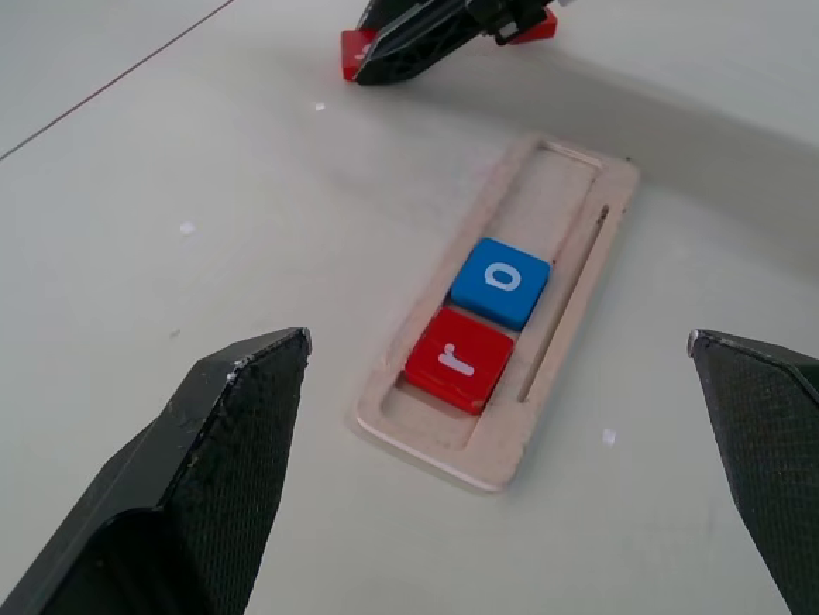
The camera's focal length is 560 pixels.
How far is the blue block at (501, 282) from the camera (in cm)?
21.7
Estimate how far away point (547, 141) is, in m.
0.27
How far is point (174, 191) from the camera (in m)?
0.24
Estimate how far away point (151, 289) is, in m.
0.21
